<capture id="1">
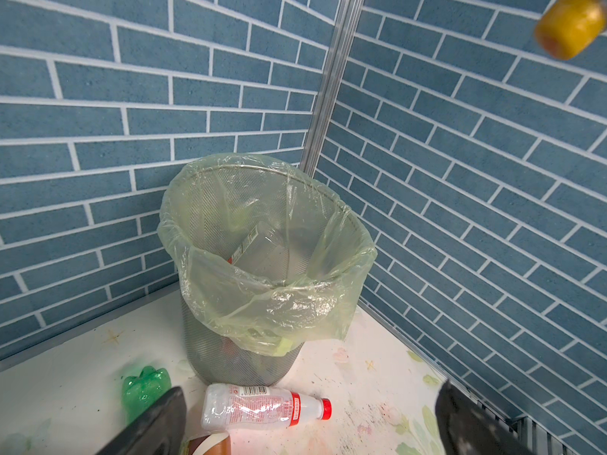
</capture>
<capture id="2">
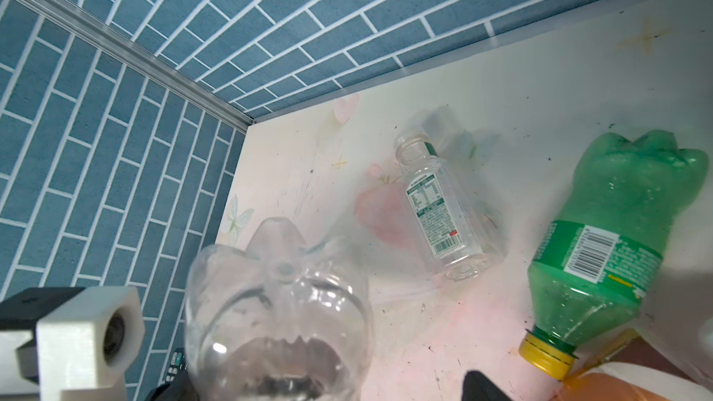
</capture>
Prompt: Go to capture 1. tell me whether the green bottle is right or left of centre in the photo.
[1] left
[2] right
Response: [1]

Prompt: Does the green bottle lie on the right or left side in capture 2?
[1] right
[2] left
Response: [1]

